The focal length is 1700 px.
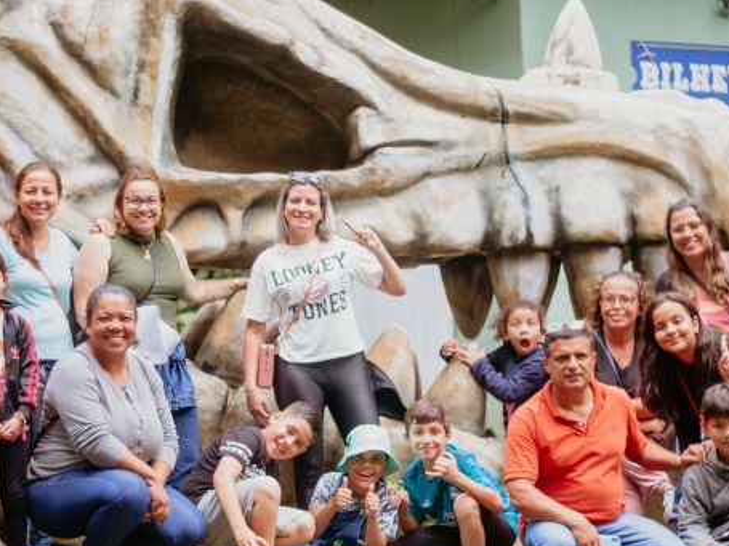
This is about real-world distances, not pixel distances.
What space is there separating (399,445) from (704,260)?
1.78 m

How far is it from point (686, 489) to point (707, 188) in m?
2.47

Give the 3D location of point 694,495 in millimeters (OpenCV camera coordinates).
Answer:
(1220, 824, 6302)

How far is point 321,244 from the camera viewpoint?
7216 millimetres

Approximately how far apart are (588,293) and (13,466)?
317 centimetres

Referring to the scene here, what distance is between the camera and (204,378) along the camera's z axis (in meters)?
7.98

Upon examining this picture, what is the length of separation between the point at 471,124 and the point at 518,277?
783mm

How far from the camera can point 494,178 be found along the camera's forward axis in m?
8.24

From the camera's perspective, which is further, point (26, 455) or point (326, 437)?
point (326, 437)

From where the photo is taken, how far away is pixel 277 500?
21.4ft

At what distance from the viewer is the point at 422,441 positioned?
6.72 m

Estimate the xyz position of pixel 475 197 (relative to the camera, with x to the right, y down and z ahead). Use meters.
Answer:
(0.53, -0.36, 8.18)

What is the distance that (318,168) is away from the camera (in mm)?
8697

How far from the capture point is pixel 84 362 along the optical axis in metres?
6.25

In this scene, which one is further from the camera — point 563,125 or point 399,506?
point 563,125

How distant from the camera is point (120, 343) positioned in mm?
6253

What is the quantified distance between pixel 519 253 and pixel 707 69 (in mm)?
6519

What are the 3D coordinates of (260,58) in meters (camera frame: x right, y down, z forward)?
(-0.49, -1.01, 8.01)

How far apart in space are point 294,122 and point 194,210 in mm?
953

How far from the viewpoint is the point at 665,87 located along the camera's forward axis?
14.0m

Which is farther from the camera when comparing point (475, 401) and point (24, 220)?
point (475, 401)
